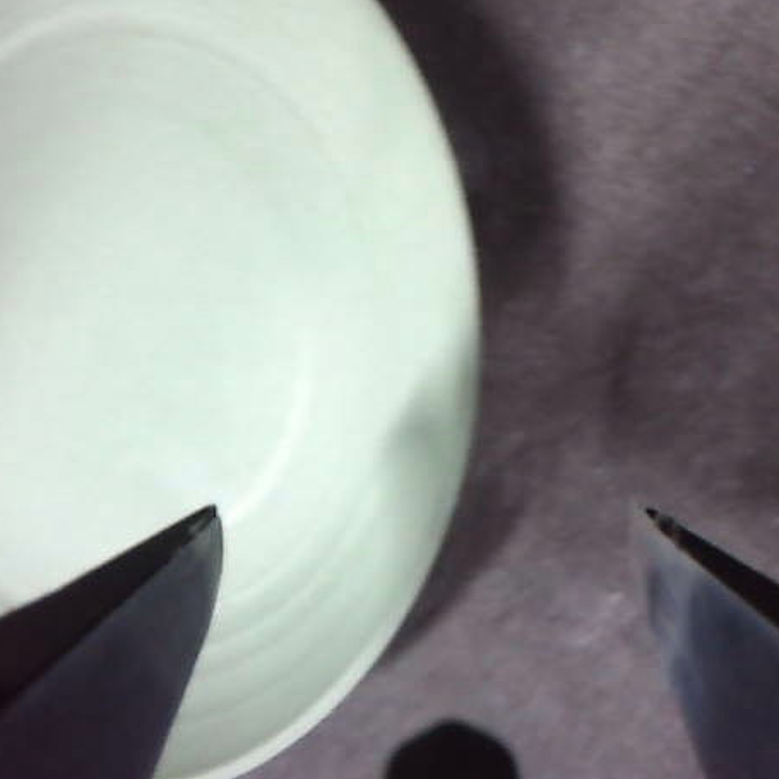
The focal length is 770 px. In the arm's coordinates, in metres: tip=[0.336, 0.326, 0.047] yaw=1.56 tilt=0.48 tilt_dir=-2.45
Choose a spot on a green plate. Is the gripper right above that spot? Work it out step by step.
Green plate: pixel (156, 346)
Spot straight below the gripper: (455, 517)
Offset right in the picture ≈ -0.081 m
Offset up in the picture ≈ 0.032 m
Picture right, in the arm's axes = (cos(yaw), sin(yaw)) = (cos(1.56), sin(1.56)) = (0.011, 1.000)
Picture up, in the arm's axes = (-sin(yaw), cos(yaw)) = (-1.000, 0.011)
Move = offset right × picture right + offset up × picture up = -0.081 × (0.011, 1.000) + 0.032 × (-1.000, 0.011) = (-0.033, -0.081) m
Target = tip + move = (0.336, 0.326) + (-0.033, -0.081) = (0.303, 0.245) m
Distance to move = √((-0.033)² + (-0.081)²) = 0.087 m
Lined up (within 0.02 m)? 0.087 ≥ 0.02, so no
